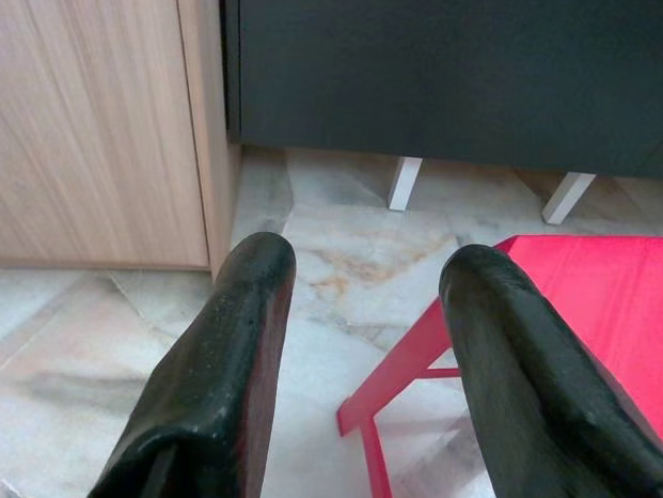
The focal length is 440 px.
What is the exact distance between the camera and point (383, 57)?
0.61 m

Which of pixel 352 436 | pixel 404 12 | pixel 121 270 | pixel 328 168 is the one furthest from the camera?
pixel 328 168

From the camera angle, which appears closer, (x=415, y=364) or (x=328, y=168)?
(x=415, y=364)

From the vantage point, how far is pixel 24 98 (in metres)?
0.46

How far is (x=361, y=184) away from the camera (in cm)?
101.2

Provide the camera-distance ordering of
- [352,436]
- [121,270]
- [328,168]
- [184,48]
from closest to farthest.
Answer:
[184,48]
[352,436]
[121,270]
[328,168]

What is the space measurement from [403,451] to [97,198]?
0.55 m

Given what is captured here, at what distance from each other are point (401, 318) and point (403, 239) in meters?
0.20

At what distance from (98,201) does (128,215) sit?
40 millimetres

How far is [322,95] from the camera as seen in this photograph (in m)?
0.65

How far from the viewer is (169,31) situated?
41.4 centimetres

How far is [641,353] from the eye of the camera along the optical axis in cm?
27.1

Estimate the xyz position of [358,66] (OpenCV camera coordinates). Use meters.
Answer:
(0.038, -0.261, 0.620)

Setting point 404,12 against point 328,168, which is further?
point 328,168

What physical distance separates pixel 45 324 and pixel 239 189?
43.2cm

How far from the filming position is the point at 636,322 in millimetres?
288

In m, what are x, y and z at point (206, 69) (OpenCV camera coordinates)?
(-0.139, -0.199, 0.482)

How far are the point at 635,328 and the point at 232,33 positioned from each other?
1.833ft

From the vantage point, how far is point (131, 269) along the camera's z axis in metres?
0.77

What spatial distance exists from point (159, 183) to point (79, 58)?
0.17 metres

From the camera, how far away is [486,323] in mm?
79

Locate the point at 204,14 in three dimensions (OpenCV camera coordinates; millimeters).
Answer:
(-137, -252, 465)

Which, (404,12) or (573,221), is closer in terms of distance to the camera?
(404,12)
